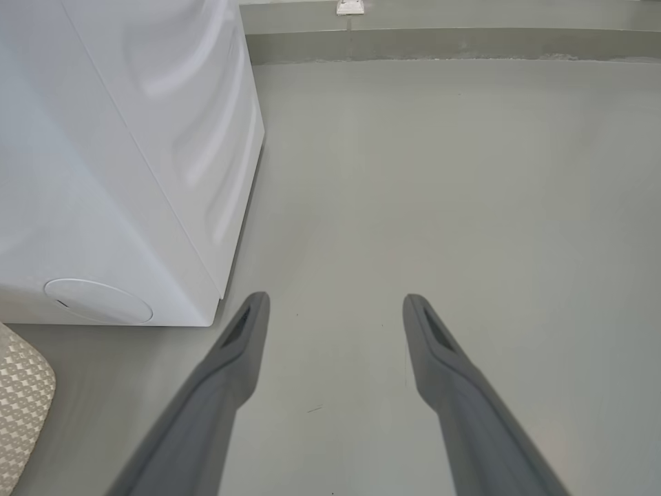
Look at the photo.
Is the spot at x=598, y=171 in front of the spot at x=205, y=20, as seen from the camera? True or false? -> false
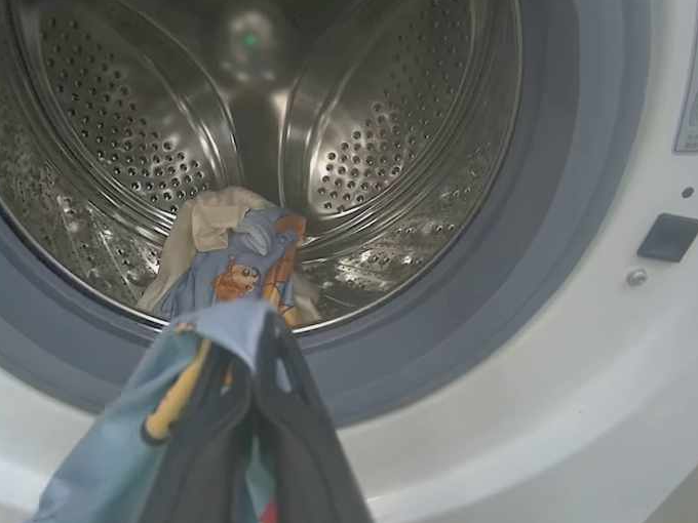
Is the spot at x=303, y=166 in front of the spot at x=17, y=346, as seen from the camera? True or false? -> false
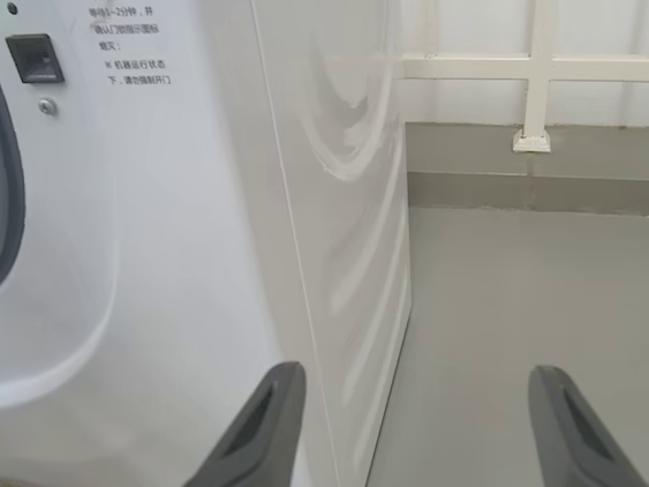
Is the spot at x=473, y=112 in front of the white railing near x=538, y=69, as seen from the camera? True or false? -> false
